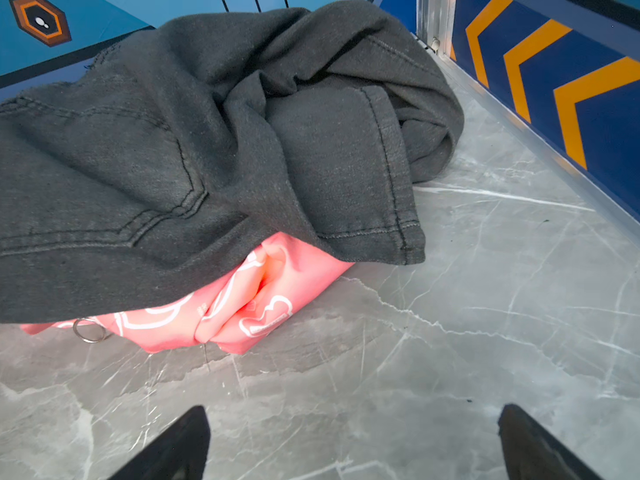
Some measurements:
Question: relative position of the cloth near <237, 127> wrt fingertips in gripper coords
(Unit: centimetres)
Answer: left: 7.0; up: 7.0; forward: 13.5

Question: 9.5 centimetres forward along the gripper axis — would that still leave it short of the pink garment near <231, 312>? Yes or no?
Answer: No

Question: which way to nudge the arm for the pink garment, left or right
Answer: left

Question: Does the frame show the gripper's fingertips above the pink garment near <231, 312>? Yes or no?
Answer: No

